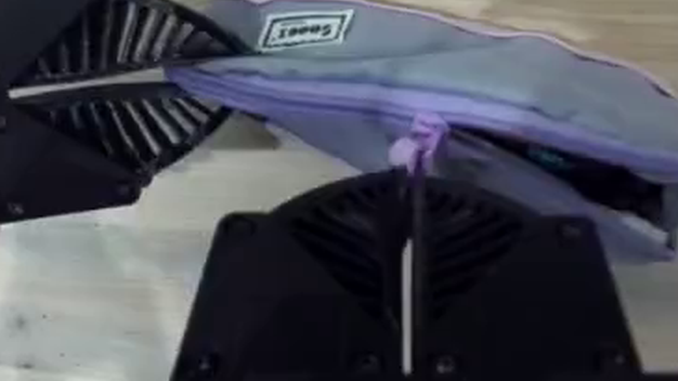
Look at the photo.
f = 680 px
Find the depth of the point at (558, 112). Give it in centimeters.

21.5 centimeters

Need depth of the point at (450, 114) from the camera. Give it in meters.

0.218 meters

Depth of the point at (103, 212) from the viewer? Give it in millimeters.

395 millimeters

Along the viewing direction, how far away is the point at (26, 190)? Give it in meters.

0.241 meters

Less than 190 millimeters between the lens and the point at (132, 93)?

no

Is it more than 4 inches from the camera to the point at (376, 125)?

yes

